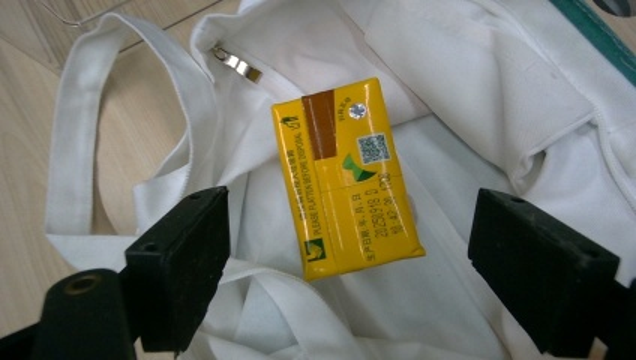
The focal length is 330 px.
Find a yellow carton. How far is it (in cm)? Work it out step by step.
Pixel: (344, 176)
Edges: (324, 91), (365, 267)
Apparent size = √((365 - 324)² + (267 - 91)²) = 181 px
Physical size ≈ 6.2 cm
Depth = focal length × physical size / apparent size = 330 × 6.2 / 181 = 11.3 cm
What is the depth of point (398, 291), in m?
0.203
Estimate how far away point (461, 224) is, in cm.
21.3
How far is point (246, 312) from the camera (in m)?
0.183
